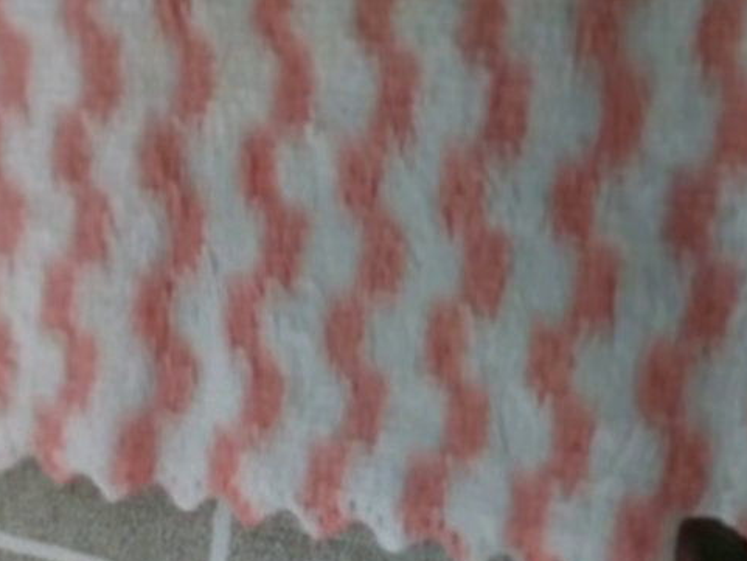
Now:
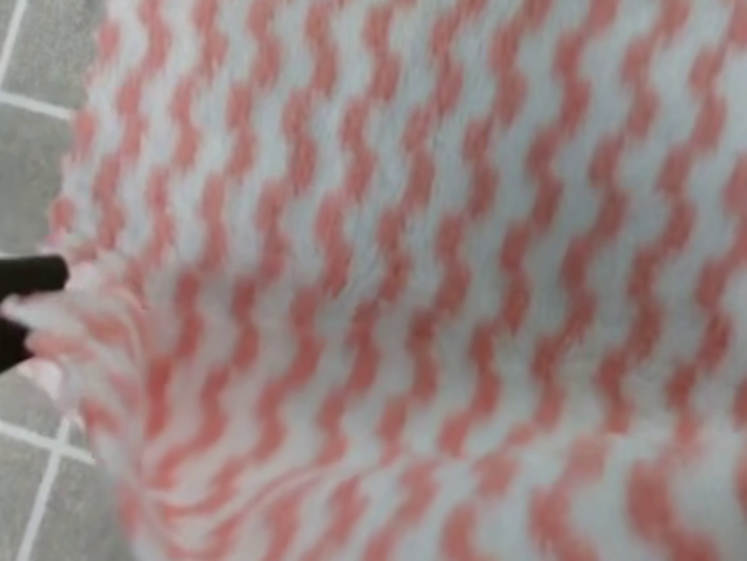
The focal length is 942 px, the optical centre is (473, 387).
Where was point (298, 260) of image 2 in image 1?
out of view
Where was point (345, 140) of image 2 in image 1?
out of view
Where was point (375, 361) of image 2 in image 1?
out of view
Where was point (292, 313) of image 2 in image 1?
out of view
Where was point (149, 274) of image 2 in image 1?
out of view
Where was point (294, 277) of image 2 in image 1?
out of view
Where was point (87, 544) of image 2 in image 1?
out of view
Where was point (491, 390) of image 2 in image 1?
out of view
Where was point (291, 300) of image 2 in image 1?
out of view
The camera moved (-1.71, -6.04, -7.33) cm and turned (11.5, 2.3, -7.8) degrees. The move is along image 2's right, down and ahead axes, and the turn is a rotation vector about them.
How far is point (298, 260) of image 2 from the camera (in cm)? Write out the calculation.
Same point in image 1: out of view, so can't triangulate
Depth ≈ 18.1 cm
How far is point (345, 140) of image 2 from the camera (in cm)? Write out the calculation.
Same point in image 1: out of view, so can't triangulate
Depth ≈ 18.2 cm
